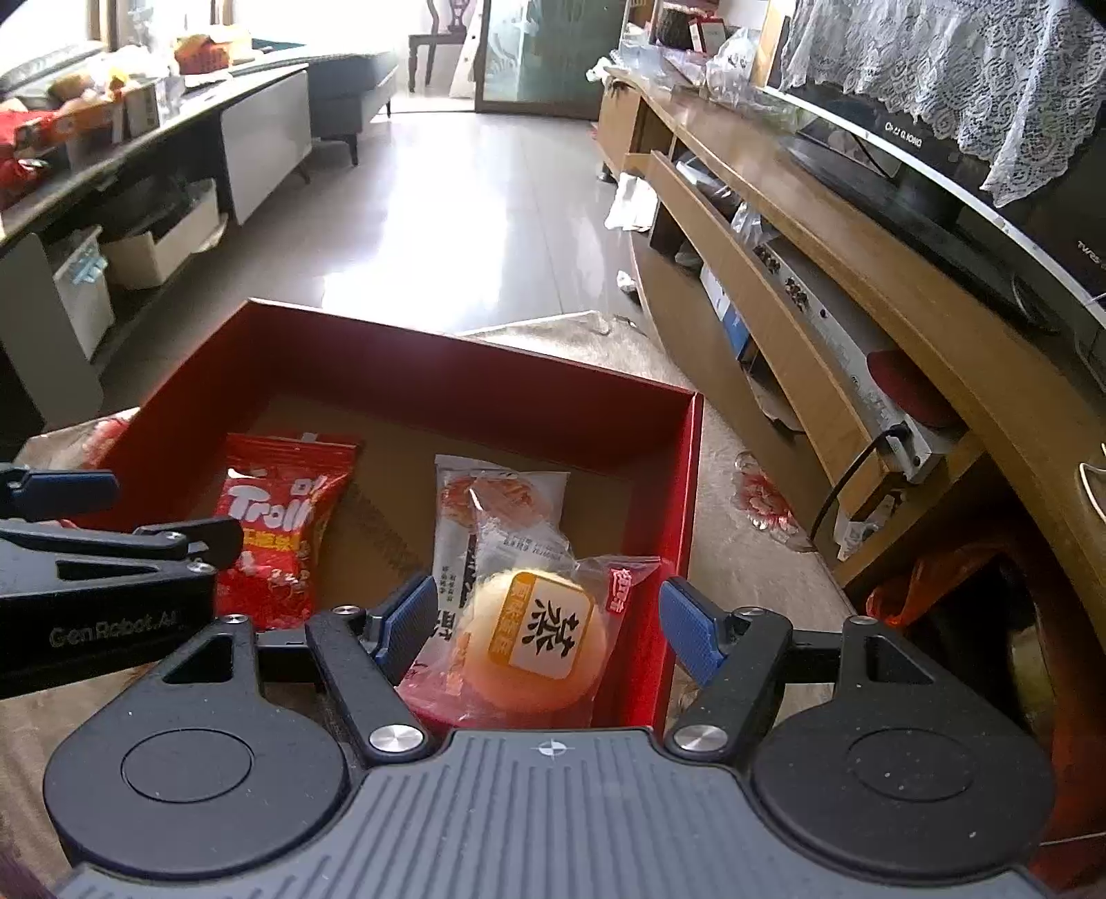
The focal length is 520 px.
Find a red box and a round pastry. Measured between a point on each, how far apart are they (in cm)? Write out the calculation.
Red box: pixel (420, 395), depth ≈ 29.6 cm
Round pastry: pixel (512, 688), depth ≈ 17.2 cm
Offset in the image plane ≈ 13.7 cm
Depth offset = 29.6 − 17.2 = 12.4 cm
Straight-line distance = √(offset in the image plane² + depth offset²) = √(13.7² + 12.4²) = 18.5 cm
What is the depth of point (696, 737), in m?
0.057
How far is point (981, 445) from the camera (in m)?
0.252
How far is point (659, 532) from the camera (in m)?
0.248
